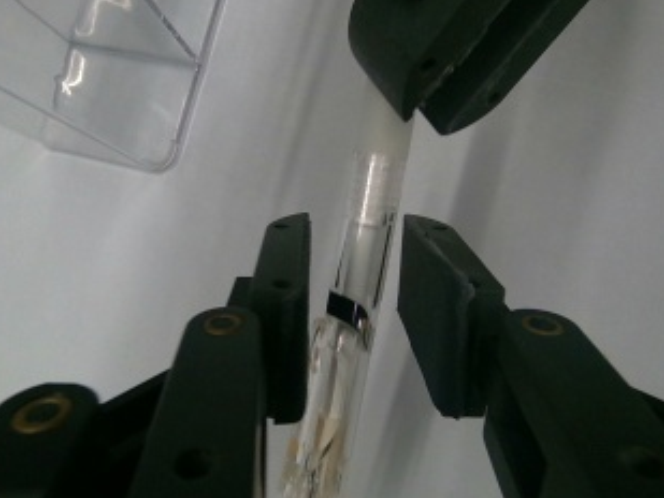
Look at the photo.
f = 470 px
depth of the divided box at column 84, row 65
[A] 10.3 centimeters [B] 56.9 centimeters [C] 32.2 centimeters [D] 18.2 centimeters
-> [D]
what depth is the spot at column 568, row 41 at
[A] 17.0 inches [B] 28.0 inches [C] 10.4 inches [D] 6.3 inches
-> [D]
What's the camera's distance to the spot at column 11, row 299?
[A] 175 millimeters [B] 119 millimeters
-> [A]
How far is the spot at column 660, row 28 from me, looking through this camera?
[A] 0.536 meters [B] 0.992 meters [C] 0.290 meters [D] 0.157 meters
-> [D]
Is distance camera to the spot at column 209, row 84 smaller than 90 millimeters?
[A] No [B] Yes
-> [A]
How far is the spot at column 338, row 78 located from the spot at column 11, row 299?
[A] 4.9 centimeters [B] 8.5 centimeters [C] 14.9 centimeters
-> [C]
